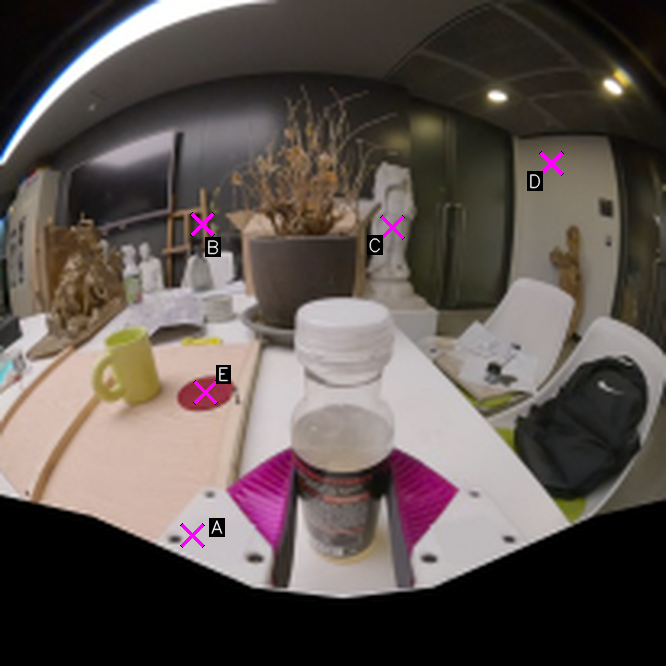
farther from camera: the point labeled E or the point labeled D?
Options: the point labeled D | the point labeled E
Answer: the point labeled D
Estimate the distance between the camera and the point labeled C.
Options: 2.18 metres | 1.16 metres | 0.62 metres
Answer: 2.18 metres
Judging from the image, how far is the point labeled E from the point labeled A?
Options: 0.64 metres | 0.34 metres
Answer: 0.34 metres
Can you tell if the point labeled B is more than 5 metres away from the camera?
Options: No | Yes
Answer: No
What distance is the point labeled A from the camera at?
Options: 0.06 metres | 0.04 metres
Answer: 0.06 metres
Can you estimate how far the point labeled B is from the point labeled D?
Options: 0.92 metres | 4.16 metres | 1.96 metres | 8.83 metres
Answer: 4.16 metres
